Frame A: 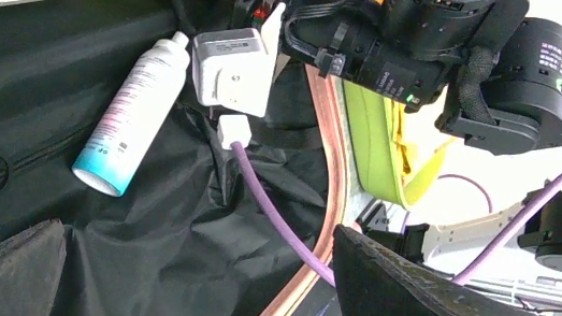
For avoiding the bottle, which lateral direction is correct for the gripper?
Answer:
right
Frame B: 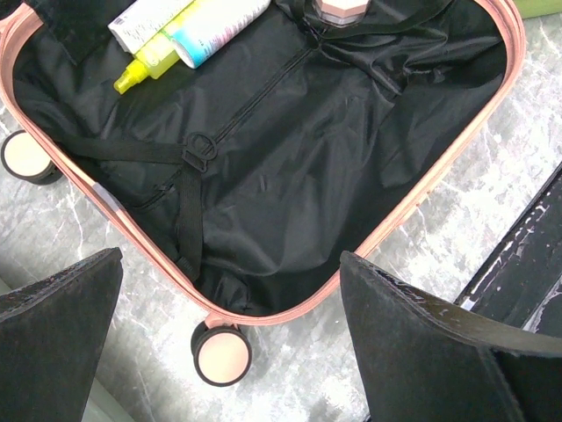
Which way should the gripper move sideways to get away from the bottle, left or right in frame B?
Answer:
right
